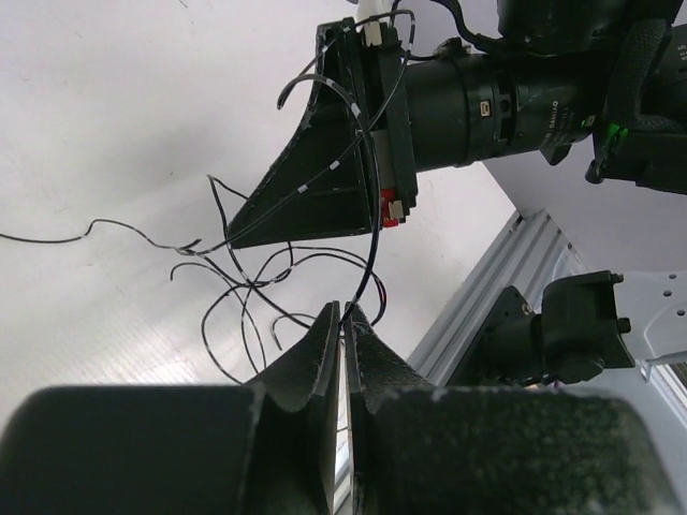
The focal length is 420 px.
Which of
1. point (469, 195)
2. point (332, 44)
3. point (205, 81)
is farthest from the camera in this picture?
point (469, 195)

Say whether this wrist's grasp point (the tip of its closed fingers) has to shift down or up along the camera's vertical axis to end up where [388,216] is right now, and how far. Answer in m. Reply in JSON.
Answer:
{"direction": "up", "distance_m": 0.042}

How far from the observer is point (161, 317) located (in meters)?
0.295

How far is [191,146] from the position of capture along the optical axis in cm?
35.9

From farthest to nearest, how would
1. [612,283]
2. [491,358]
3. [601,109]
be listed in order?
[491,358], [612,283], [601,109]

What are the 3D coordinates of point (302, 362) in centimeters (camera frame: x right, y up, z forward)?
(-1.0, -2.1, 9.1)

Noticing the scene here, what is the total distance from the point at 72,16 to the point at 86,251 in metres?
0.209

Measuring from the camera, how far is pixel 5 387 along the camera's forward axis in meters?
0.234

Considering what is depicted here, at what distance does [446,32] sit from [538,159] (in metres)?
0.237

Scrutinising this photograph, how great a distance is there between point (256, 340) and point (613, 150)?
26.2cm

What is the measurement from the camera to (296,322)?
35.3cm

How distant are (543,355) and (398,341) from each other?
5.47 inches

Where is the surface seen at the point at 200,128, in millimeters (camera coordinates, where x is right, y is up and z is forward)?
(-129, 120, 371)

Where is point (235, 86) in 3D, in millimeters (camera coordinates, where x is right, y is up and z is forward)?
(-109, 175, 412)

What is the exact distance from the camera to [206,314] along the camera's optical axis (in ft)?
1.027

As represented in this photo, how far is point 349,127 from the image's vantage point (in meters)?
0.201

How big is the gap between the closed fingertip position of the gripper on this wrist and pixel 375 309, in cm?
26.0

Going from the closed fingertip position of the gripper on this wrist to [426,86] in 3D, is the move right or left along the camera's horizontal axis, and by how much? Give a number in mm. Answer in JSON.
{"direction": "right", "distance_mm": 40}

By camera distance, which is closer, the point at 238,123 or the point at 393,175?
the point at 393,175

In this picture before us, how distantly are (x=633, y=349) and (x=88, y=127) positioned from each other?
46.6 centimetres

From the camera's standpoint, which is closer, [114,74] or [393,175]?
[393,175]

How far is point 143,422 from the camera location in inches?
1.27

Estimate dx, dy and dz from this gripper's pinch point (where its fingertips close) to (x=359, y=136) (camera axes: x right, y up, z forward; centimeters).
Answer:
(0.8, 7.7, 4.7)

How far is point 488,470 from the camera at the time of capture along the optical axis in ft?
0.098

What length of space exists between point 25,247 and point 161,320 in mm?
94

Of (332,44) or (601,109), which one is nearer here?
(332,44)

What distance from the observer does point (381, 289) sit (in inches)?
16.56
